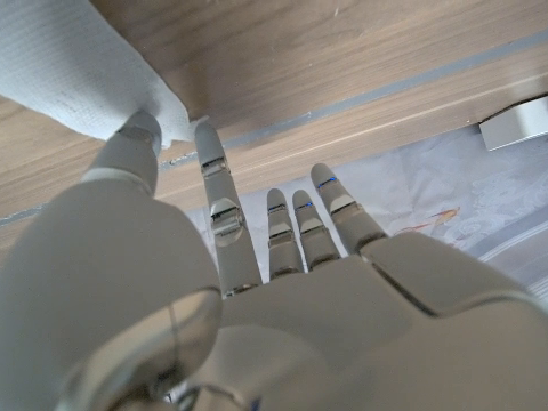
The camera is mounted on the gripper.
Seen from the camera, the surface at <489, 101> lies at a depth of 13in.
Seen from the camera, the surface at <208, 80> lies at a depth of 5in.
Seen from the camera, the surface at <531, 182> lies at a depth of 18in.
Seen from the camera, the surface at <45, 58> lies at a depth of 3in.
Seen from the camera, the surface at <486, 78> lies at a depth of 10in.
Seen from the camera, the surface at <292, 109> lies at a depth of 7in.
